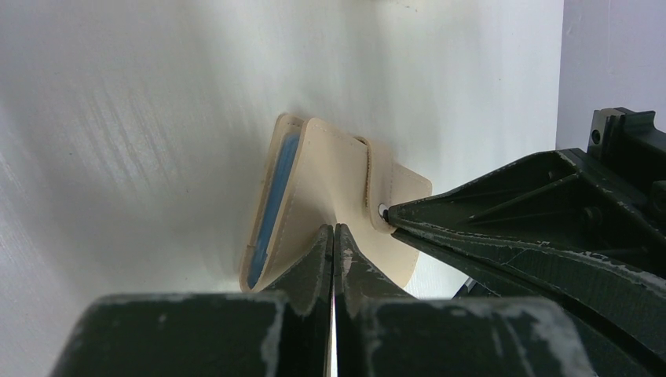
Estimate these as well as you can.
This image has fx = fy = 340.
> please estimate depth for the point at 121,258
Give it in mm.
I'd say 108 mm.
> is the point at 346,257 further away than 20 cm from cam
no
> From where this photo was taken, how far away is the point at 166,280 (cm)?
Roughly 11.9 cm from the viewpoint.
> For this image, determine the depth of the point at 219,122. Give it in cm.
Somewhere near 12.5 cm.
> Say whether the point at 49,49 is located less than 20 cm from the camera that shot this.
yes
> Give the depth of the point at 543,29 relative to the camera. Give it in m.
Close to 0.374 m.
